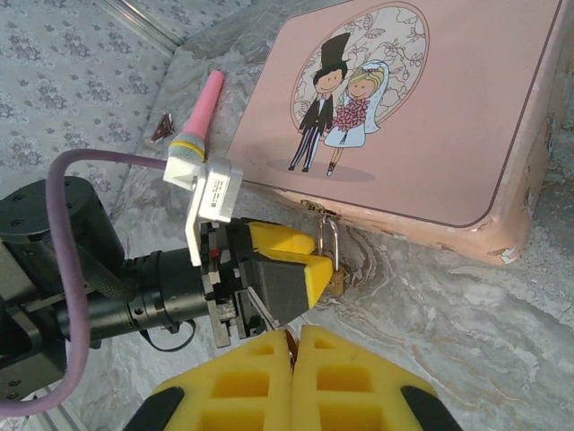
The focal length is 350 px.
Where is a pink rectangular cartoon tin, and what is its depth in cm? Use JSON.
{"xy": [409, 117], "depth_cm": 21.9}
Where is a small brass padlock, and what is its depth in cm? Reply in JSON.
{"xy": [335, 286], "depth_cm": 30.4}
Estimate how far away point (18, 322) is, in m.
0.211
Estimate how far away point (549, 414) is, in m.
0.197
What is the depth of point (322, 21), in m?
0.309
